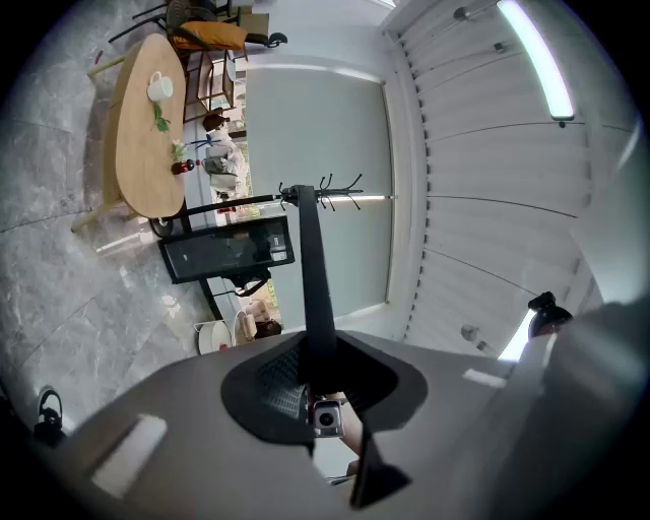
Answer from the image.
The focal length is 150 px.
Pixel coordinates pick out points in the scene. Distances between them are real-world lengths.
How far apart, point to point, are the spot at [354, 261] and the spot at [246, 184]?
roughly 1.67 meters
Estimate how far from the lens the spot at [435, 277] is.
Depth: 1.87 meters.
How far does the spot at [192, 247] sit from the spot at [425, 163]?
Straight line: 2.63 meters.
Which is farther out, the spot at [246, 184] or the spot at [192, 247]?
The farther one is the spot at [246, 184].
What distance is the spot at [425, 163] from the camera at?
The spot at [425, 163] sits about 1.58 meters away.
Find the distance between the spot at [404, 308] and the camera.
About 2.28 meters from the camera.
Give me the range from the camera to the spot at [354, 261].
That's 2.04 meters.
